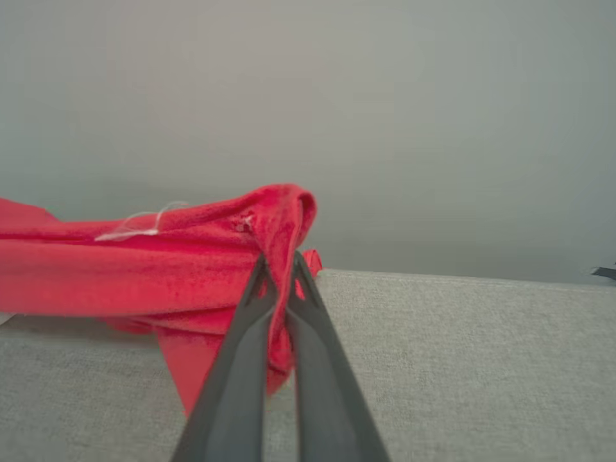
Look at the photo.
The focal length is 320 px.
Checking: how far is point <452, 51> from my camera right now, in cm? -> About 26.8 cm from the camera.
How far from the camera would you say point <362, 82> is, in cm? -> Somewhere near 29.0 cm.
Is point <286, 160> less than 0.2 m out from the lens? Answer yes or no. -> no
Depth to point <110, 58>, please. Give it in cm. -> It's roughly 27.3 cm from the lens.
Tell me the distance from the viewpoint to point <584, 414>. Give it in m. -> I'd estimate 0.188 m.
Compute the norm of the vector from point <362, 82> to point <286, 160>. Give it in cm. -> Somewhere around 11.6 cm.
